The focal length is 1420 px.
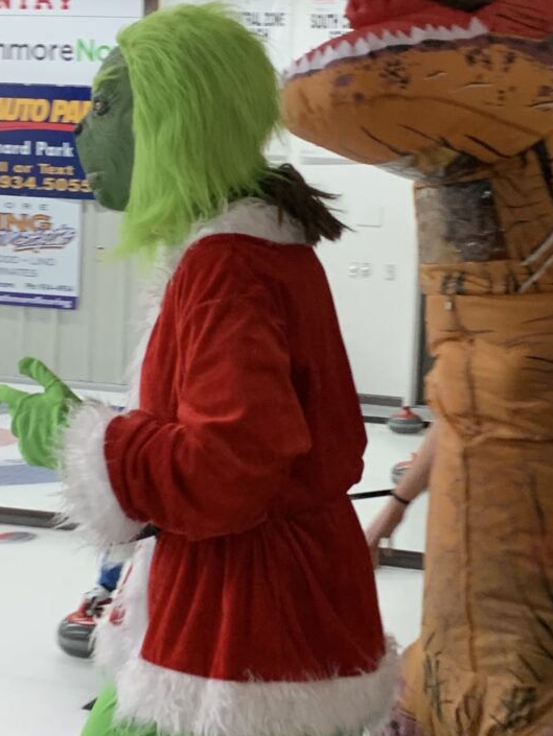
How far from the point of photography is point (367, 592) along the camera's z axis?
1748mm

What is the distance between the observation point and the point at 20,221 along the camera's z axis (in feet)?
36.9

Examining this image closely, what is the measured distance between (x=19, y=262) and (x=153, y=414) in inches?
387

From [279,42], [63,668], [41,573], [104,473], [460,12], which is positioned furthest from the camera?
[279,42]

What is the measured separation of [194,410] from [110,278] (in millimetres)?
9335

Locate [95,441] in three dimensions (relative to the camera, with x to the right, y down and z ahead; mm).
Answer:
(-201, 82, 1610)

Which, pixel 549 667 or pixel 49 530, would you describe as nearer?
pixel 549 667

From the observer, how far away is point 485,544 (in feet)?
7.27

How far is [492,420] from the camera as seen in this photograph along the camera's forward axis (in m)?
2.22

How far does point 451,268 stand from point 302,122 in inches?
15.1

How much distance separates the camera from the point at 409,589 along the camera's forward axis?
5.62m

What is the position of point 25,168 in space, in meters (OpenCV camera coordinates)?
(-1.94, -1.55, 11.22)

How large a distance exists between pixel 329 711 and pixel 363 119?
2.72 ft

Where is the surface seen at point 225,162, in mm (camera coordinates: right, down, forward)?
(-60, -243, 1681)

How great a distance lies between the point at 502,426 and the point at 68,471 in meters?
0.83

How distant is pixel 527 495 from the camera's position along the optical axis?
2.19m

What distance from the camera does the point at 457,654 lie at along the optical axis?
226cm

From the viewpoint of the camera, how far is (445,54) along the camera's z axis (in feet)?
6.51

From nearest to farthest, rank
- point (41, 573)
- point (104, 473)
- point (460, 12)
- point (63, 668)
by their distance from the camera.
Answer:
point (104, 473) < point (460, 12) < point (63, 668) < point (41, 573)

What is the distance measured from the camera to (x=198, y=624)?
1633mm

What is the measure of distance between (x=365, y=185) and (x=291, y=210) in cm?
852

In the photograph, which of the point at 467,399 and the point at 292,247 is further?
the point at 467,399

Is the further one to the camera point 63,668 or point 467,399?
point 63,668
